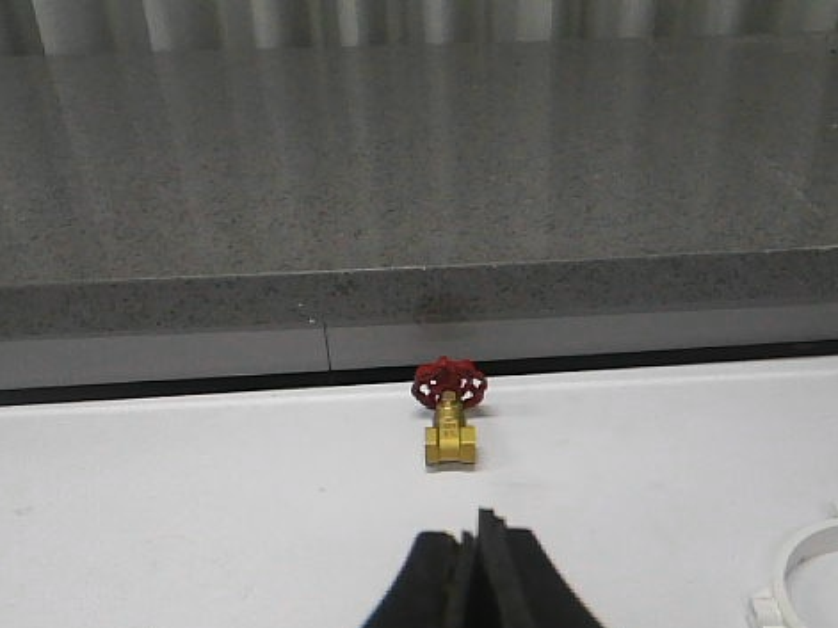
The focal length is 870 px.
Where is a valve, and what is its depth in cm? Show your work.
Pixel: (447, 386)
Edge pixels: (438, 463), (453, 360)
Span in the image = √((453 - 438)² + (463 - 360)²) = 104 px
Actual span ≈ 7.3 cm
Depth = focal length · actual span / span in the image = 870 · 7.3 / 104 = 61.1 cm
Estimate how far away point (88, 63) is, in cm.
104.8
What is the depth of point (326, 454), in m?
0.580
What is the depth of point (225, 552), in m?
0.508
